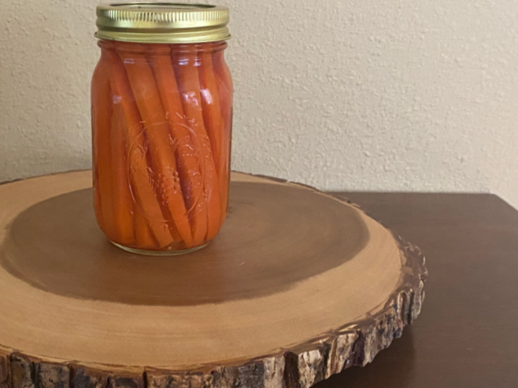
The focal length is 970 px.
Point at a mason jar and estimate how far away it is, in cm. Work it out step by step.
Pixel: (161, 126)
Edge pixels: (159, 253), (161, 3)
Apparent size = √((161 - 159)² + (253 - 3)²) = 250 px
Actual size ≈ 13.9 cm
Depth = focal length × actual size / apparent size = 970 × 13.9 / 250 = 53.9 cm
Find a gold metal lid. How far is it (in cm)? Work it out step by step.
Pixel: (162, 23)
Edge pixels: (96, 21), (227, 23)
Apparent size = √((227 - 96)² + (23 - 21)²) = 131 px
Actual size ≈ 6.9 cm
Depth = focal length × actual size / apparent size = 970 × 6.9 / 131 = 51.1 cm
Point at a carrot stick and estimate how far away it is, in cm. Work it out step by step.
Pixel: (158, 142)
Edge pixels: (131, 52), (186, 245)
Apparent size = √((186 - 131)² + (245 - 52)²) = 201 px
Actual size ≈ 11.1 cm
Depth = focal length × actual size / apparent size = 970 × 11.1 / 201 = 53.6 cm
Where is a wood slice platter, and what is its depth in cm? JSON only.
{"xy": [150, 308], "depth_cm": 49.6}
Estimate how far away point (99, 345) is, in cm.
46.3
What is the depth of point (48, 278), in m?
0.52
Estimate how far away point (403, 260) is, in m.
0.55
